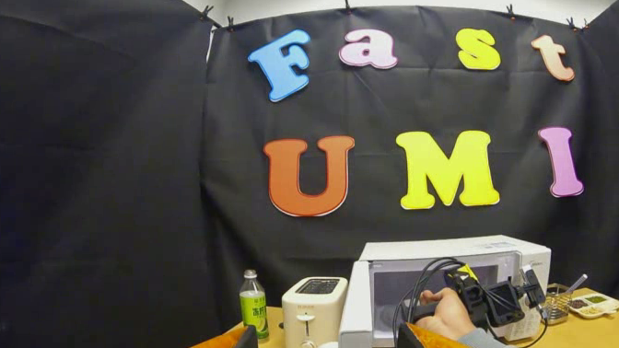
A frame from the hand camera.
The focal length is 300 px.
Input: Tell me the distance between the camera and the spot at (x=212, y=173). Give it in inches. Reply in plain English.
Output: The camera is 37.1 inches from the spot at (x=212, y=173).
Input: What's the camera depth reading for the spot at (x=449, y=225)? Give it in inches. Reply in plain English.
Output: That's 32.0 inches.
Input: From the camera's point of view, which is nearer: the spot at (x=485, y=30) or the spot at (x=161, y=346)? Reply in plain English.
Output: Closer: the spot at (x=161, y=346)
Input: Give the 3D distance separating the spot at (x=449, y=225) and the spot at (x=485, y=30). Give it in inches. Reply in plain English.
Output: I get 36.9 inches.
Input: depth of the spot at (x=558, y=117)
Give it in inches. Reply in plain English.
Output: The camera is 30.7 inches from the spot at (x=558, y=117).
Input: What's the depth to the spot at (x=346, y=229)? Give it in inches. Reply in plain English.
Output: The spot at (x=346, y=229) sits about 34.4 inches away.
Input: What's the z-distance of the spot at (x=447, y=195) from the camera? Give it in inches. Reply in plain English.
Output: It's 33.0 inches away.
